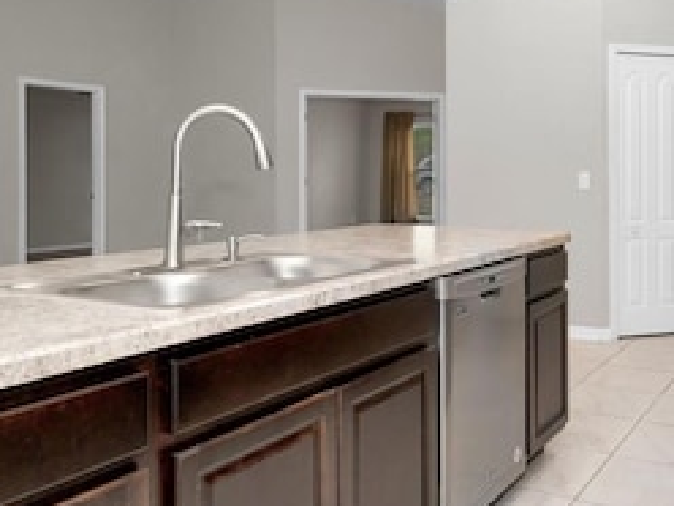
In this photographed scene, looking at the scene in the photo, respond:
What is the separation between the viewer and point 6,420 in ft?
3.66

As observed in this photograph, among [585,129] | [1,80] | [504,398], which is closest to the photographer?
[504,398]

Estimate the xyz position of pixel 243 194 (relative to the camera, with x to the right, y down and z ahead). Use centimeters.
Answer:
(-85, -59, 755)

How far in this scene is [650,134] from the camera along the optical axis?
199 inches

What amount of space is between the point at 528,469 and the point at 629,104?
3.17 meters

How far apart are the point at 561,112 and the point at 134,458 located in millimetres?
4490

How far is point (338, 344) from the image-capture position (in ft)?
5.59

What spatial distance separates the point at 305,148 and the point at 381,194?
3.53 metres

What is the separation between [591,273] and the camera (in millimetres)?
5094

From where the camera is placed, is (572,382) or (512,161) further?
(512,161)

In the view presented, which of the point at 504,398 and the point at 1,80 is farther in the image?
the point at 1,80

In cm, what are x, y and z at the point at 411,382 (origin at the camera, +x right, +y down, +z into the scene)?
(21, 34, 197)

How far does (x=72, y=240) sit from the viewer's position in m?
8.66

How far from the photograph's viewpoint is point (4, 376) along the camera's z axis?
3.57 feet

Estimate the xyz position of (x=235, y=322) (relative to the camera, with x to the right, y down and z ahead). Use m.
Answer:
(-0.17, 0.12, 1.41)

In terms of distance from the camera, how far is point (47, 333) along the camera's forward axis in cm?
124

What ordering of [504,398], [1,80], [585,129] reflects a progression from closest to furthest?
1. [504,398]
2. [585,129]
3. [1,80]

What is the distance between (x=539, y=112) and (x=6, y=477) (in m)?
4.72

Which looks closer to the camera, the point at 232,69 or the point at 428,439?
the point at 428,439

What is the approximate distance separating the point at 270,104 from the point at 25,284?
567cm

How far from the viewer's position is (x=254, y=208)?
751 cm

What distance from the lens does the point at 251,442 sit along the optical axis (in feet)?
4.90

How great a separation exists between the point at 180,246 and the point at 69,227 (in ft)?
23.4
